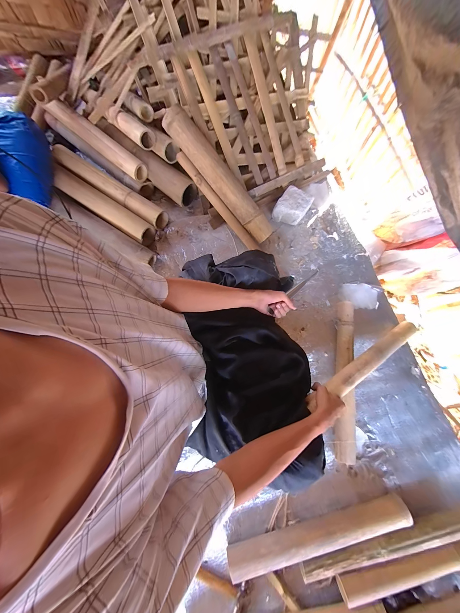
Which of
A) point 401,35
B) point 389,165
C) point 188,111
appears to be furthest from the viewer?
point 389,165

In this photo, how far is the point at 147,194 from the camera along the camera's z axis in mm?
857

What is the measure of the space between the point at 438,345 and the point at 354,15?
2074 millimetres

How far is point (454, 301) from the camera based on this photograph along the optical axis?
1.144 m

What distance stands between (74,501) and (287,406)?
1.644ft

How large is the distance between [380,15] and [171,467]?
86.68 inches

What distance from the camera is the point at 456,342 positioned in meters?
1.153

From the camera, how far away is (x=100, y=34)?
737 mm

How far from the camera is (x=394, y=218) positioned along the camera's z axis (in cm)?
120.1

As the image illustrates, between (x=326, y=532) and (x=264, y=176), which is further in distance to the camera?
(x=264, y=176)

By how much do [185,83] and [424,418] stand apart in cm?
142.8

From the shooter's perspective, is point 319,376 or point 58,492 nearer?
point 58,492

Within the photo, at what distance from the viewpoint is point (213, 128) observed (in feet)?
2.561

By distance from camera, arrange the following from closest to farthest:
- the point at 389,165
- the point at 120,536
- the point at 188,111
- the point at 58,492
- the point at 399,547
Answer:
1. the point at 58,492
2. the point at 120,536
3. the point at 399,547
4. the point at 188,111
5. the point at 389,165

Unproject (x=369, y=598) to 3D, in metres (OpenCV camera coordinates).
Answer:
(0.353, 0.742, 0.520)

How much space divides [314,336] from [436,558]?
64.6 cm

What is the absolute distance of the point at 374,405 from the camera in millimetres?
710

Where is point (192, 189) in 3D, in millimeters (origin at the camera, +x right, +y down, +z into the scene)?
(-151, -479, 835)

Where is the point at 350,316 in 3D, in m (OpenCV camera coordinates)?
(0.431, 0.034, 0.736)

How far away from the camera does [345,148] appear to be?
1.636m

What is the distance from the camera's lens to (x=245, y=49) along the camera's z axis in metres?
0.742

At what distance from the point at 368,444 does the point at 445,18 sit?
1.561m

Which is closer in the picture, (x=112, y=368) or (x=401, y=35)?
(x=112, y=368)
